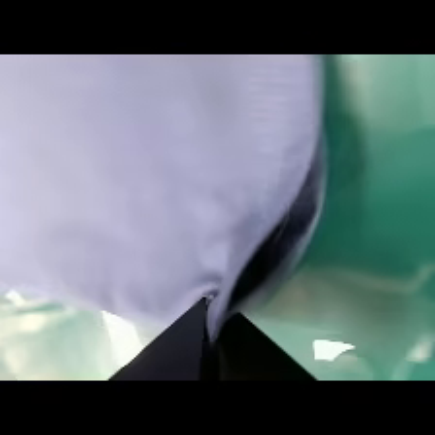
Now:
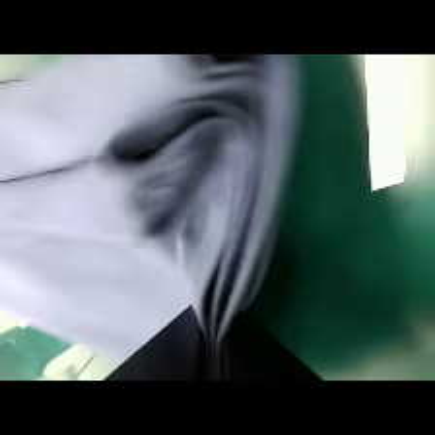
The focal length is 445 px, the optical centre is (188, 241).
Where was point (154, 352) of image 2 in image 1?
on the gripper
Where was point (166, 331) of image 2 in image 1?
on the gripper
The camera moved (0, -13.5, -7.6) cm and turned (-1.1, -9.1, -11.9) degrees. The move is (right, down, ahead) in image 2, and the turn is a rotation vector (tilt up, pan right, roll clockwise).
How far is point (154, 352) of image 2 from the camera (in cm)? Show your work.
Match in image 1: it moves with the camera, so can't triangulate
Estimated depth ≈ 11.9 cm
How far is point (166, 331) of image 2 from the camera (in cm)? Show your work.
Match in image 1: it moves with the camera, so can't triangulate
Estimated depth ≈ 13.5 cm
